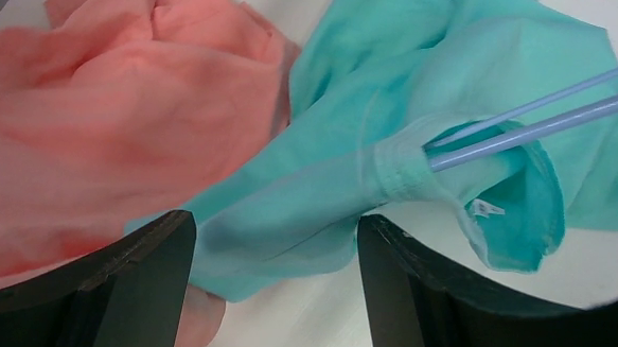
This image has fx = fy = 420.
**In which direction and by how much should the end effector translate sideways to align with the salmon-pink garment @ [82, 136]?**
19.1 cm left.

**Along the approach direction, how far is the salmon-pink garment @ [82, 136] past the fingertips?**
Roughly 19.1 cm.

